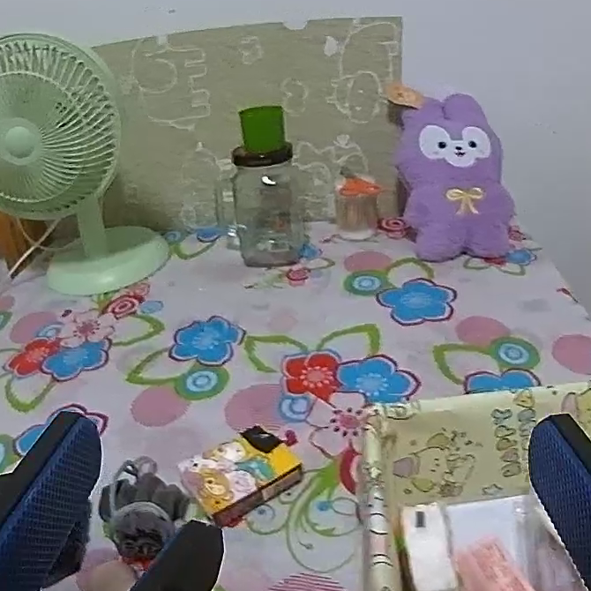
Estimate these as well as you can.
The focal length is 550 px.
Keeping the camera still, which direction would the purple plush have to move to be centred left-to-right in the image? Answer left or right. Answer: left
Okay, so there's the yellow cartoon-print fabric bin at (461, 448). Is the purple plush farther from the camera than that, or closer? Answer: farther
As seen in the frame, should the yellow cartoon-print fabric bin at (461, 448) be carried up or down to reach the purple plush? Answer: up
